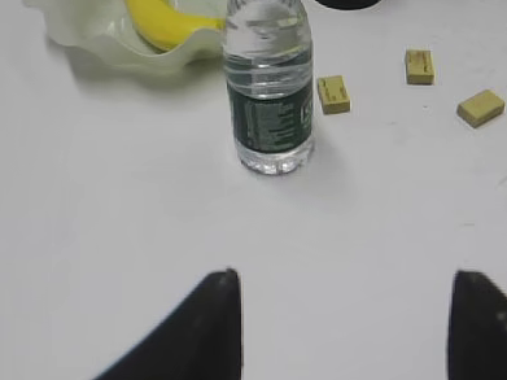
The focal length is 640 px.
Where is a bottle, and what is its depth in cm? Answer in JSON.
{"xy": [267, 38], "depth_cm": 36.8}
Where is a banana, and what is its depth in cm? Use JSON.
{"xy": [164, 26], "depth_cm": 52.4}
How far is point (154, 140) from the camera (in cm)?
48.0
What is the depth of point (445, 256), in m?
0.413
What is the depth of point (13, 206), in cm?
43.5
